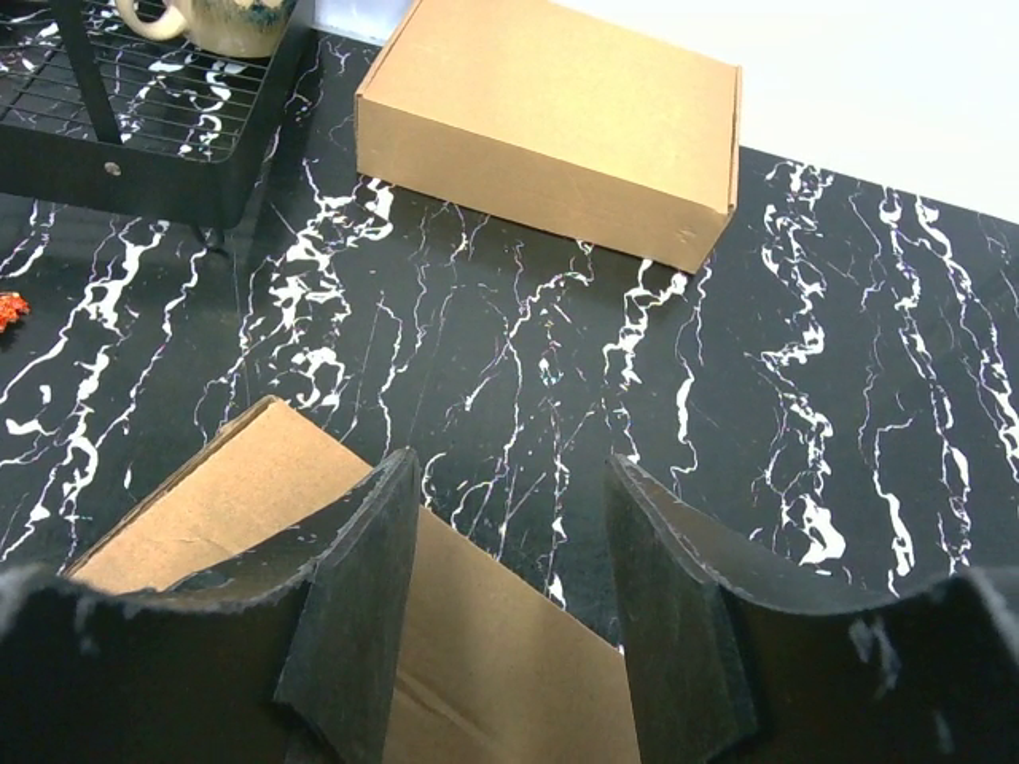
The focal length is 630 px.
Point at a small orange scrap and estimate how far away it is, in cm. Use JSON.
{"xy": [11, 303], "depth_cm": 34.4}
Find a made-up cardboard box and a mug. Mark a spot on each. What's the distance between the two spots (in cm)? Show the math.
Made-up cardboard box: pixel (532, 112), depth ≈ 42.3 cm
Mug: pixel (228, 27), depth ≈ 44.4 cm
Gap in the image plane ≈ 23.0 cm
Depth gap = 44.4 − 42.3 = 2.1 cm
Distance = √(gap in the image plane² + depth gap²) = √(23.0² + 2.1²) = 23.1 cm
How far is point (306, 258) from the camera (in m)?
0.403
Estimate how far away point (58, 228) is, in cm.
38.0
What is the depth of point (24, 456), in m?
0.309
